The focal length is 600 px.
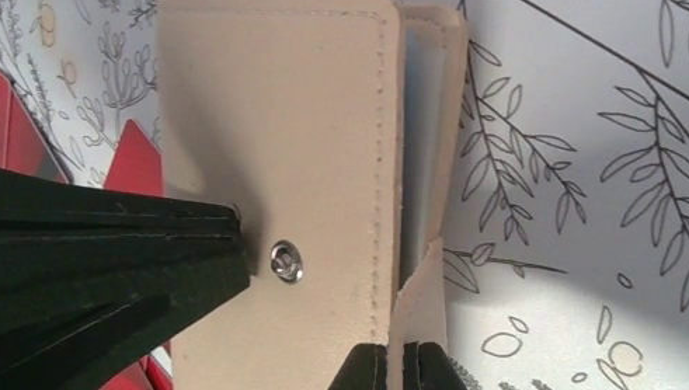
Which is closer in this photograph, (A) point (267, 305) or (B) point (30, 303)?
(B) point (30, 303)

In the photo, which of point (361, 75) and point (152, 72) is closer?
point (361, 75)

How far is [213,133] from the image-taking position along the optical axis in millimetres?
131

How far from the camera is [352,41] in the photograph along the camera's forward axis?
100 mm

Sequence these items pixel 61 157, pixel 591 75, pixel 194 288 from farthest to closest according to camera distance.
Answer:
pixel 61 157 > pixel 194 288 > pixel 591 75

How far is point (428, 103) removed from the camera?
10.2 cm

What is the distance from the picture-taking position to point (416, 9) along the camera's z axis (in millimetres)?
105

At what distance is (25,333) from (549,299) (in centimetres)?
10.5

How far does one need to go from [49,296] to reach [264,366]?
47 mm

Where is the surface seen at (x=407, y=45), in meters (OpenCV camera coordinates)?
(0.011, -0.026, 0.103)

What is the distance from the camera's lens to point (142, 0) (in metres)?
0.167

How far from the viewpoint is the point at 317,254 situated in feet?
0.380

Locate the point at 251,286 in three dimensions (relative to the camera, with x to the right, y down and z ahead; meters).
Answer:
(-0.019, 0.019, 0.131)

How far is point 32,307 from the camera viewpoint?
4.01 inches

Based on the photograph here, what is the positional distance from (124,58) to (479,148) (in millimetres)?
116

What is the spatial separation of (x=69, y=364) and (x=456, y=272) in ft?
0.254

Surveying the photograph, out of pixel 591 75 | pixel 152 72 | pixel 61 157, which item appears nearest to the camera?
pixel 591 75

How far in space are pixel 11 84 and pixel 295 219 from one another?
161 millimetres

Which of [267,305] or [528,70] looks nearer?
[528,70]

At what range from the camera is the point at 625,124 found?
0.093 meters

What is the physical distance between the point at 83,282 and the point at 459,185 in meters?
0.069

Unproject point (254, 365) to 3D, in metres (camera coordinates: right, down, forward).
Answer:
(-0.019, 0.037, 0.134)

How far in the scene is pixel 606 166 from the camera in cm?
9.6
